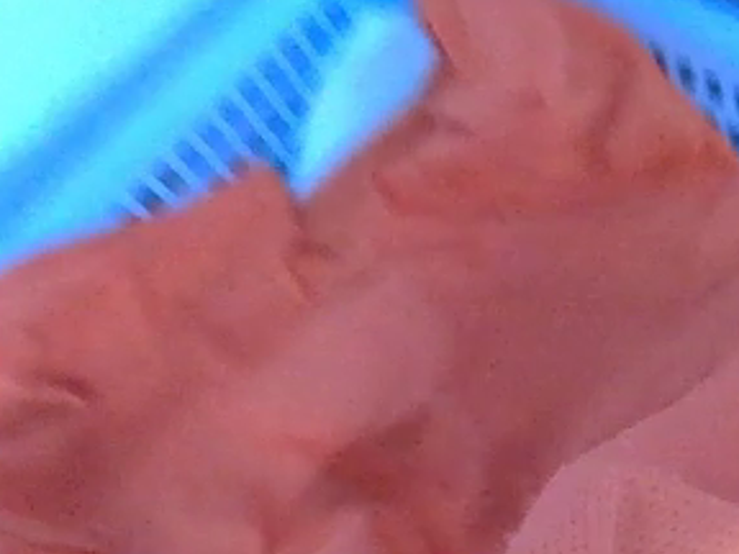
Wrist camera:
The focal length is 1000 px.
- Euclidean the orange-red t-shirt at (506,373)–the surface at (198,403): 4.1 inches
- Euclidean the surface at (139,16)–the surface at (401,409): 6.4 inches
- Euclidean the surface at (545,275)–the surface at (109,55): 6.6 inches
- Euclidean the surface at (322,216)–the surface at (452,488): 4.5 inches
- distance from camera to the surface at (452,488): 12.0 inches
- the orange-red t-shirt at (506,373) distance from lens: 12.5 inches
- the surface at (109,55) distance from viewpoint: 14.3 inches
